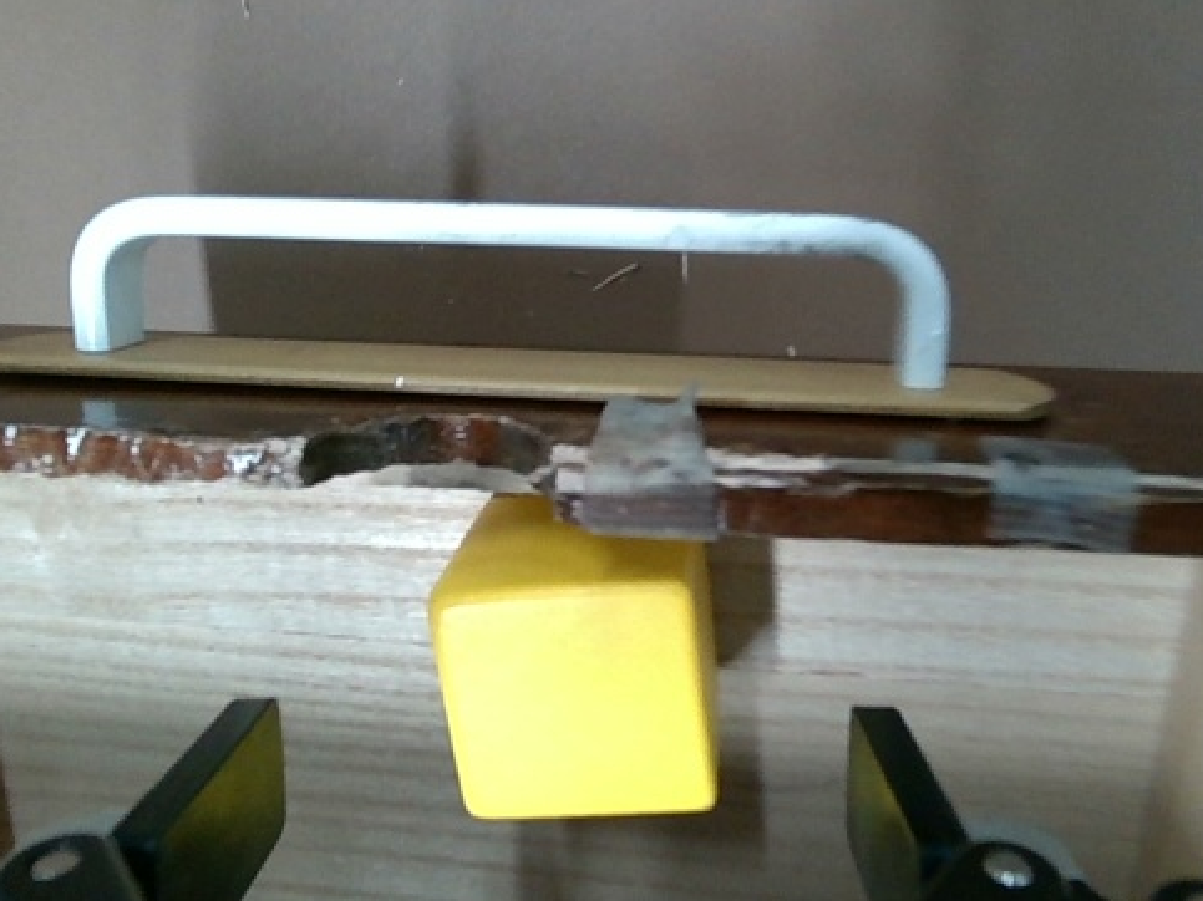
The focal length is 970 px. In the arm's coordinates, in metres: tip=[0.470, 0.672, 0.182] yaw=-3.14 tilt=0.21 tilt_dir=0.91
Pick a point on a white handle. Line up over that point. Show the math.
White handle: pixel (110, 250)
Going straight down, the gripper lands at: (597, 653)
Gap right in the picture ≈ -0.098 m
Gap up in the picture ≈ 0.075 m
Picture right, in the arm's axes = (cos(yaw), sin(yaw)) = (cos(-3.14), sin(-3.14)) = (-1.000, -0.002)
Picture up, in the arm's axes = (-sin(yaw), cos(yaw)) = (0.002, -1.000)
Move = gap right × picture right + gap up × picture up = -0.098 × (-1.000, -0.002) + 0.075 × (0.002, -1.000) = (0.098, -0.075) m
Target = tip + move = (0.470, 0.672) + (0.098, -0.075) = (0.568, 0.597) m
Distance to move = √(0.098² + (-0.075)²) = 0.123 m
Lined up before moving (within 0.02 m)? 0.123 ≥ 0.02, so no
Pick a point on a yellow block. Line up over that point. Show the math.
Yellow block: pixel (574, 645)
Going straight down, the gripper lands at: (597, 653)
Gap right in the picture ≈ -0.005 m
Gap up in the picture ≈ 0.002 m
Picture right, in the arm's axes = (cos(yaw), sin(yaw)) = (cos(-3.14), sin(-3.14)) = (-1.000, -0.002)
Picture up, in the arm's axes = (-sin(yaw), cos(yaw)) = (0.002, -1.000)
Move = gap right × picture right + gap up × picture up = -0.005 × (-1.000, -0.002) + 0.002 × (0.002, -1.000) = (0.005, -0.002) m
Target = tip + move = (0.470, 0.672) + (0.005, -0.002) = (0.475, 0.670) m
Distance to move = √(0.005² + (-0.002)²) = 0.005 m
Lined up before moving (within 0.02 m)? 0.005 < 0.02, so yes
